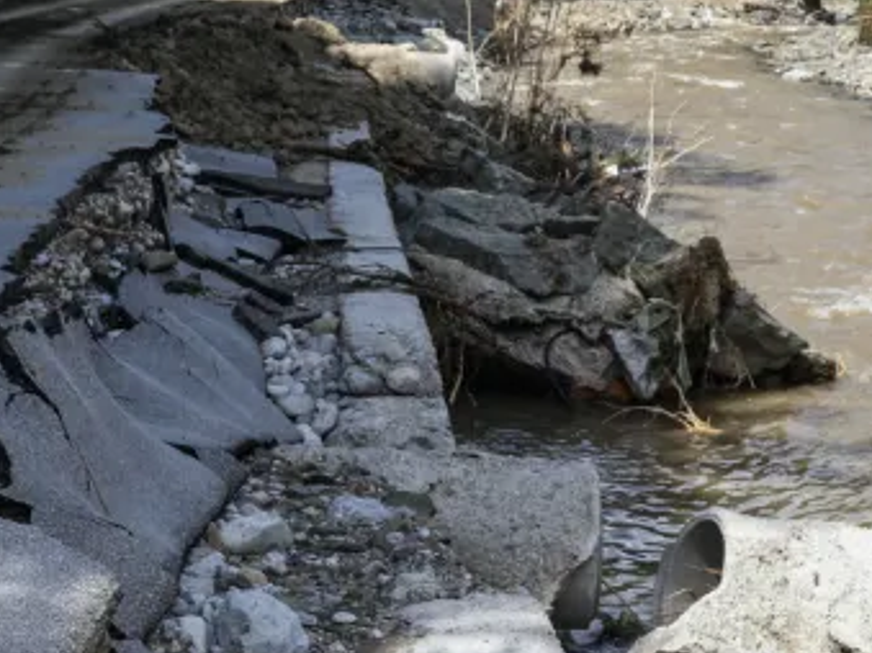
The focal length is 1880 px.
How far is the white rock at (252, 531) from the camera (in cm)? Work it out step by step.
Edge pixels: (211, 539), (290, 527)
Actual span ≈ 26.5 cm
Span in pixels = √((290 - 211)² + (539 - 527)²) = 80 px
Depth = focal length · actual span / span in pixels = 1880 · 26.5 / 80 = 622.8 cm
